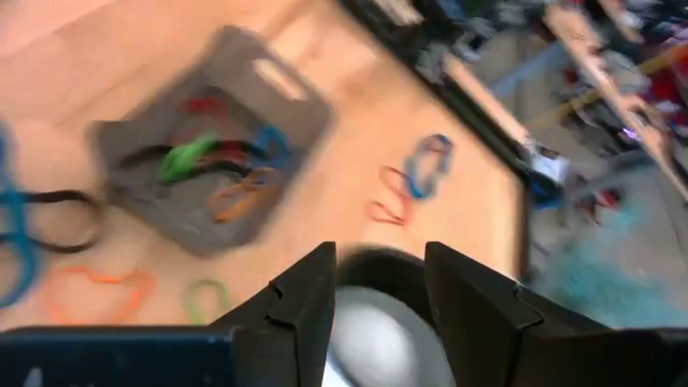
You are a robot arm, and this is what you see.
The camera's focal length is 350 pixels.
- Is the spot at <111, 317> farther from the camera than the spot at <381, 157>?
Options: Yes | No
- No
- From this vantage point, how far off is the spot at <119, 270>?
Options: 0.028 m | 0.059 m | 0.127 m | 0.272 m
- 0.272 m
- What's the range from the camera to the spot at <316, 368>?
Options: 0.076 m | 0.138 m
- 0.076 m
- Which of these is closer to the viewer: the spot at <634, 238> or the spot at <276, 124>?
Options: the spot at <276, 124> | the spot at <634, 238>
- the spot at <276, 124>
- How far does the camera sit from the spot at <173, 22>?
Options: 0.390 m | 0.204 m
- 0.390 m
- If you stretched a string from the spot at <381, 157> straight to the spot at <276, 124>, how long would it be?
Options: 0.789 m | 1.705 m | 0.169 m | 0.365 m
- 0.169 m
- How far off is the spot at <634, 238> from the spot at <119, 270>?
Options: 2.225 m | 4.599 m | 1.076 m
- 4.599 m
